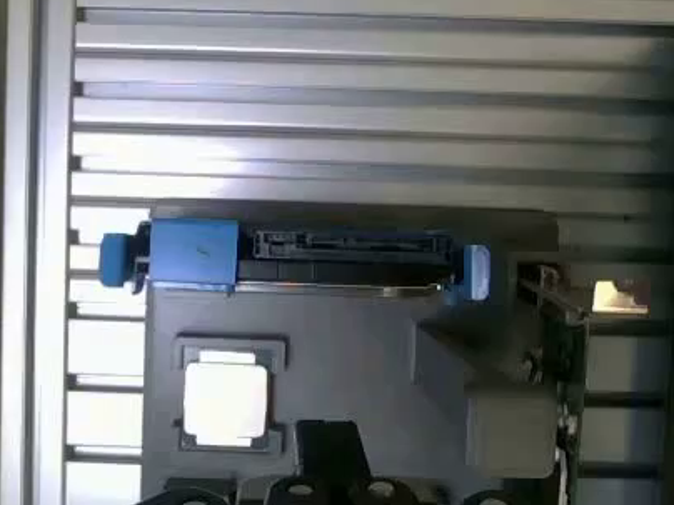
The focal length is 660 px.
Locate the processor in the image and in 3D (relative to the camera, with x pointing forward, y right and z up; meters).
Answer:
[227,397], at (0.333, -0.056, -0.074)

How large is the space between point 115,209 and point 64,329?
7.2 centimetres

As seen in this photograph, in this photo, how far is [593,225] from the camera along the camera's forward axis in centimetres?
36.6

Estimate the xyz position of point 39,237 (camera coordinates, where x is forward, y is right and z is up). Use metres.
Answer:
(0.349, -0.164, 0.008)

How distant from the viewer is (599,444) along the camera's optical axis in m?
0.37

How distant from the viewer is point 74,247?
34.8 centimetres

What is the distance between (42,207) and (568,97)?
0.954 ft

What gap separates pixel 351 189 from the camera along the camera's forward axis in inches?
14.02

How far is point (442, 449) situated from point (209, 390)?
12.8 cm

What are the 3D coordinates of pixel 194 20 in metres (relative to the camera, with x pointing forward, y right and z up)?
(0.349, -0.077, 0.126)

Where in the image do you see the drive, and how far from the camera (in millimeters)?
[296,255], 199 millimeters

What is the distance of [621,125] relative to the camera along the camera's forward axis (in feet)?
1.20

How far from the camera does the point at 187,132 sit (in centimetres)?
34.9

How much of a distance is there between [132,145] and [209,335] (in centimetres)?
11.1

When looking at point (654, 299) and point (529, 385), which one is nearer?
point (529, 385)

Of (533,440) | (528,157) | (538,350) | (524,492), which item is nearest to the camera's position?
(533,440)

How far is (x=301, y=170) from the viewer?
0.35m

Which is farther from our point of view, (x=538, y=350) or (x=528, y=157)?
(x=528, y=157)

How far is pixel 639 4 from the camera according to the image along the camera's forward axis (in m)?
0.36
